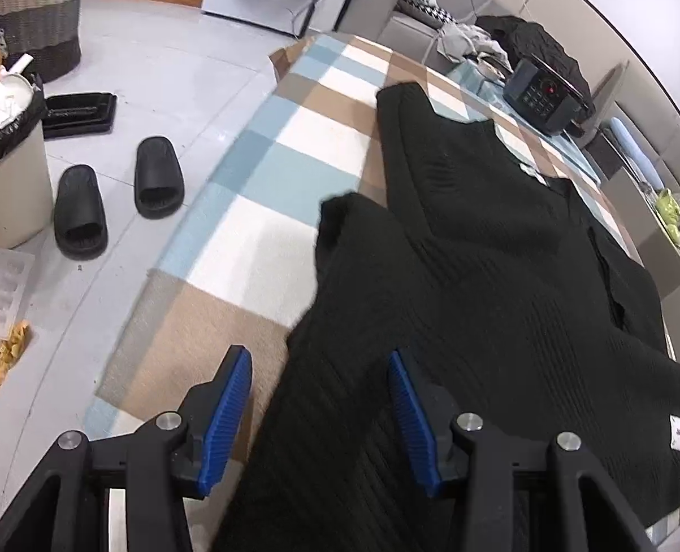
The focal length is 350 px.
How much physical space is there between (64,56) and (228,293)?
140.2cm

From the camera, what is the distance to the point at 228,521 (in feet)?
0.347

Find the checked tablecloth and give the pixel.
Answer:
[273, 176]

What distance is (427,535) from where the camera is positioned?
0.116 m

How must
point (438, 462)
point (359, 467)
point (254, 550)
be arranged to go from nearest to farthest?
point (438, 462)
point (254, 550)
point (359, 467)

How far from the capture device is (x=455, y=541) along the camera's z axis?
0.048 metres

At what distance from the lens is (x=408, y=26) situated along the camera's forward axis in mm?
1363

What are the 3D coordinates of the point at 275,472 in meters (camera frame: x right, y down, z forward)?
(-0.024, 0.076, 0.118)

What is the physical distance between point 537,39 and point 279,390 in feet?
7.413

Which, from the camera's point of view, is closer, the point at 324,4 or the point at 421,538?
the point at 421,538

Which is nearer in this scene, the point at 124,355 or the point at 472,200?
the point at 124,355

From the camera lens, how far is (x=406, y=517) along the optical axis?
11.9cm

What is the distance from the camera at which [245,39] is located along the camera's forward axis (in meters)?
1.465

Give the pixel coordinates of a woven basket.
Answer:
[38,18]

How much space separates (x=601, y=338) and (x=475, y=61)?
1600 mm

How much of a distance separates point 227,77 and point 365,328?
141.3 centimetres

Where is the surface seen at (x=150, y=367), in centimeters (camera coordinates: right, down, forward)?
(-8.1, 4.0, 13.1)

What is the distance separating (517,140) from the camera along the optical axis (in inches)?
19.15

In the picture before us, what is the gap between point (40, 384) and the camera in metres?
0.446
